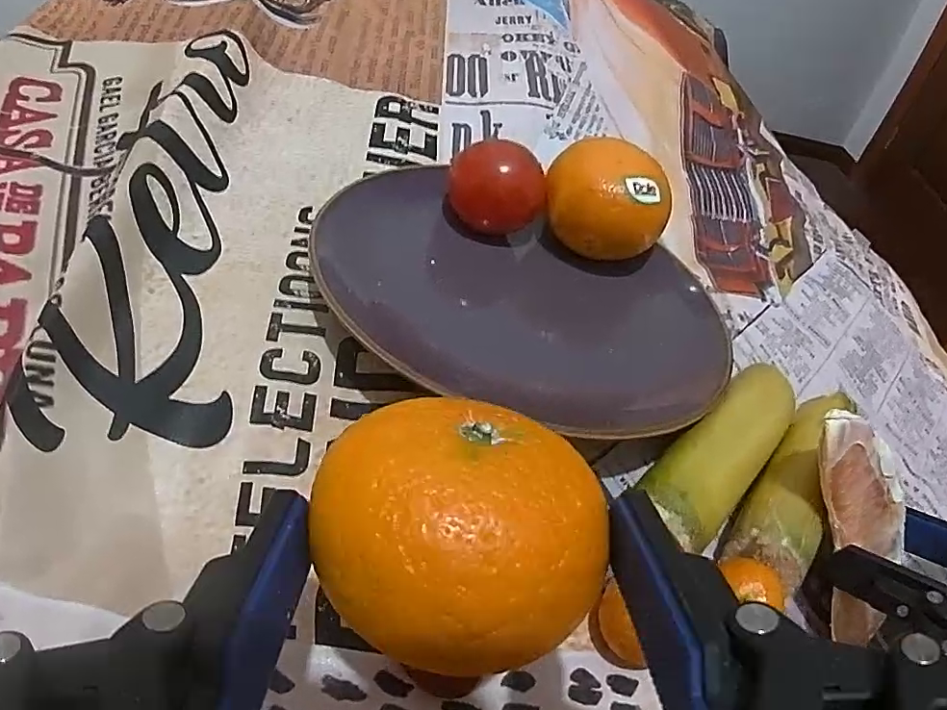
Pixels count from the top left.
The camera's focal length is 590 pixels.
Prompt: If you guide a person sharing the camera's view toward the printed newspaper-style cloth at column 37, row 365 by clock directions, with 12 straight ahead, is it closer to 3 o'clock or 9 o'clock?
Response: 9 o'clock

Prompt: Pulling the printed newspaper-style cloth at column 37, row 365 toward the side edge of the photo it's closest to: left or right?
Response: left

